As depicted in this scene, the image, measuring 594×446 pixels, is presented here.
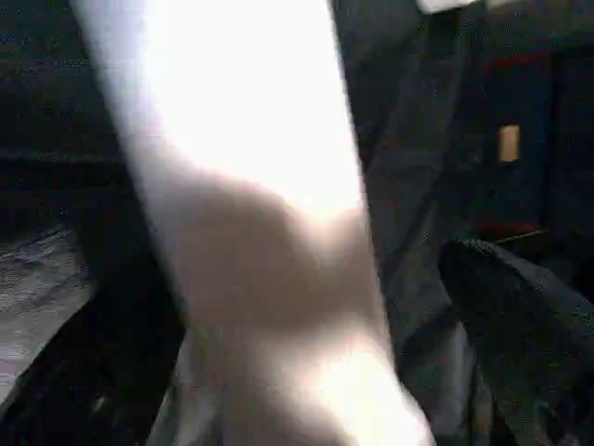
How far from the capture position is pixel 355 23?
0.262 m

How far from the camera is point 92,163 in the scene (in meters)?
0.141

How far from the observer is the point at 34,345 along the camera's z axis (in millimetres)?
131

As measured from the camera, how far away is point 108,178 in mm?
145

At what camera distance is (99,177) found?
143 mm

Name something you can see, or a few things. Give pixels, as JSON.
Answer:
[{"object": "tube", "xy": [261, 232]}]

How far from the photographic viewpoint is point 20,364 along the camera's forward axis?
0.422 feet

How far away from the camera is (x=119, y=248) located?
151 mm

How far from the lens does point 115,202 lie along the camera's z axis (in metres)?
0.148
